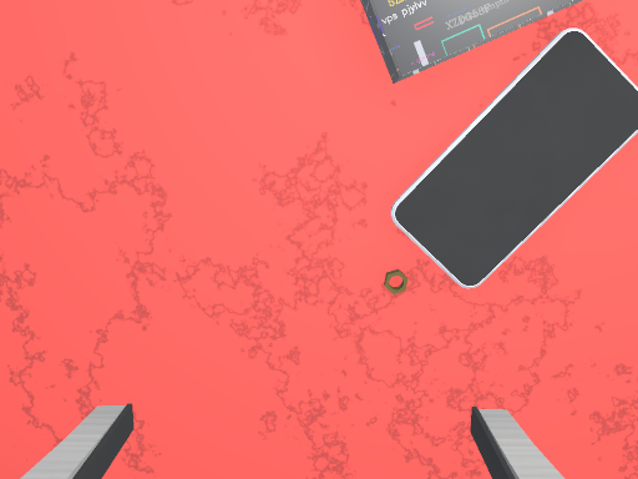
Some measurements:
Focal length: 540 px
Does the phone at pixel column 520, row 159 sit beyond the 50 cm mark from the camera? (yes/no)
no
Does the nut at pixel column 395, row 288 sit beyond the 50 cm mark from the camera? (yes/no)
no
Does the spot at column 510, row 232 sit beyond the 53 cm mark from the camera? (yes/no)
no
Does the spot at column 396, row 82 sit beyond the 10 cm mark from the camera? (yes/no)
yes
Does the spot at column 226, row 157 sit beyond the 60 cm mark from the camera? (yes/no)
no
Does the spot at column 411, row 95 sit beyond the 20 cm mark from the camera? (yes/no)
yes
